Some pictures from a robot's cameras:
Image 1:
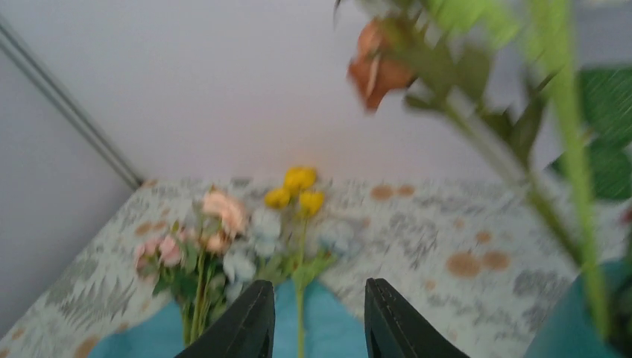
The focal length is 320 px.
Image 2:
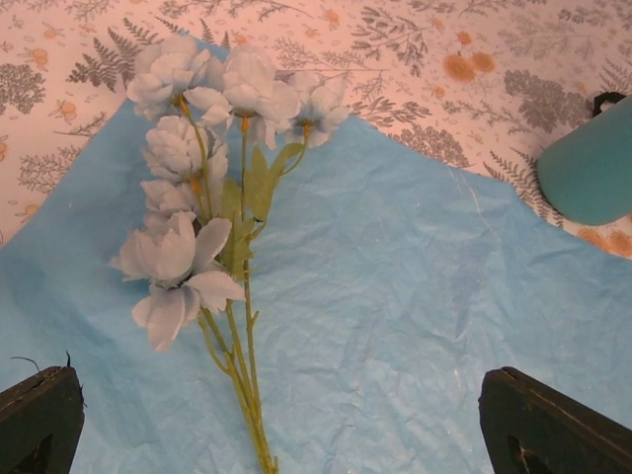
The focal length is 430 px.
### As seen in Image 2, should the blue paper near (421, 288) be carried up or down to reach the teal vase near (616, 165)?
Up.

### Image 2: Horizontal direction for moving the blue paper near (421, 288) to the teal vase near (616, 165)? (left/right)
Right.

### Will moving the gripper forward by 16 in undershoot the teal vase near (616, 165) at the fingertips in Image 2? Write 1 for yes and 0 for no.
0

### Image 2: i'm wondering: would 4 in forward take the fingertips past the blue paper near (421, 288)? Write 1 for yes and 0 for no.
0

